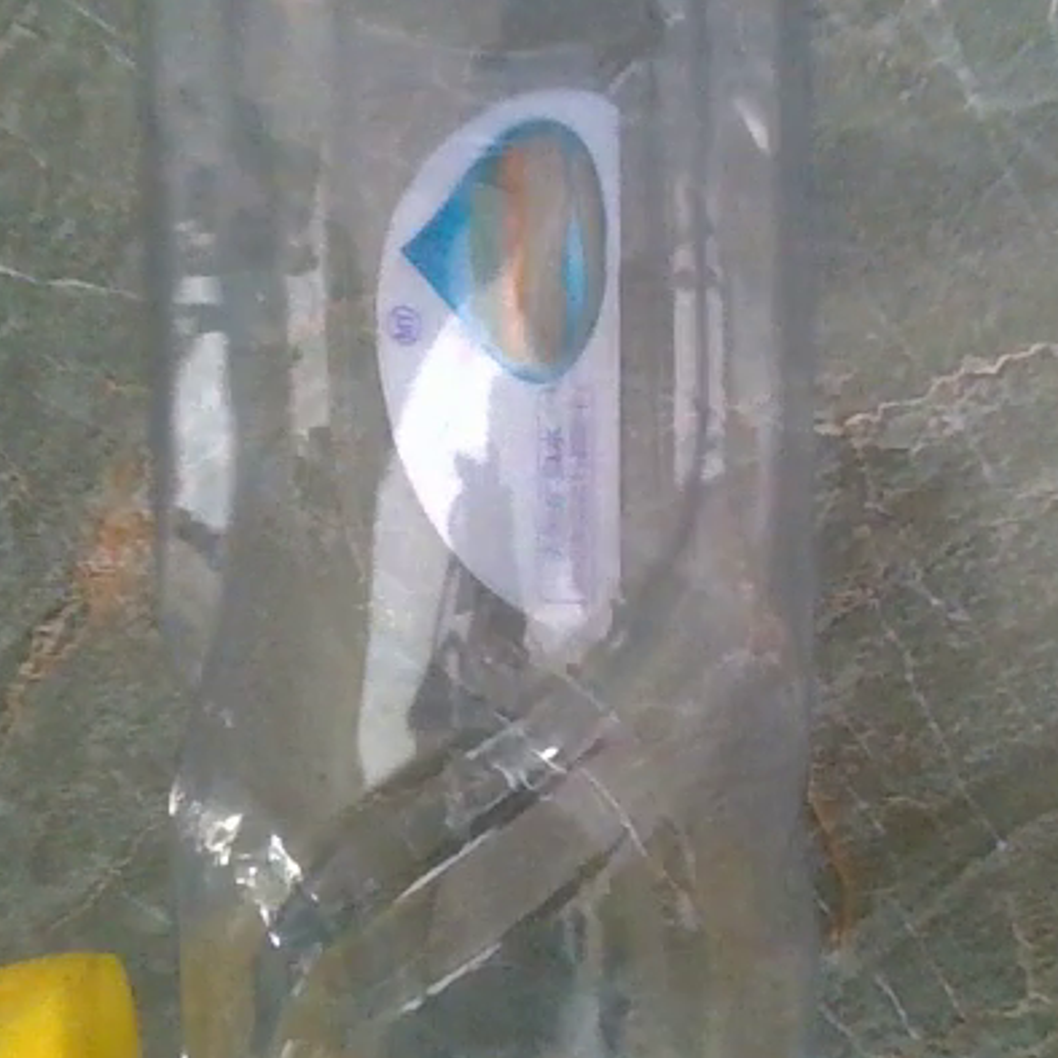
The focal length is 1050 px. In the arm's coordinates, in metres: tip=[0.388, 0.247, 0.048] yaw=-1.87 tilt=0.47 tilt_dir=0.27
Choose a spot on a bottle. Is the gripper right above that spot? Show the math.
Bottle: pixel (484, 447)
Where the gripper would land: (658, 915)
Offset right in the image ≈ -0.019 m
Offset up in the image ≈ 0.053 m
Image right, in the arm's axes = (cos(yaw), sin(yaw)) = (cos(-1.87), sin(-1.87)) = (-0.295, -0.956)
Image up, in the arm's axes = (-sin(yaw), cos(yaw)) = (0.956, -0.295)
Move = offset right × image right + offset up × image up = -0.019 × (-0.295, -0.956) + 0.053 × (0.956, -0.295) = (0.056, 0.003) m
Target = tip + move = (0.388, 0.247) + (0.056, 0.003) = (0.444, 0.250) m
Distance to move = √(0.056² + 0.003²) = 0.056 m
Lined up (within 0.02 m)? 0.056 ≥ 0.02, so no
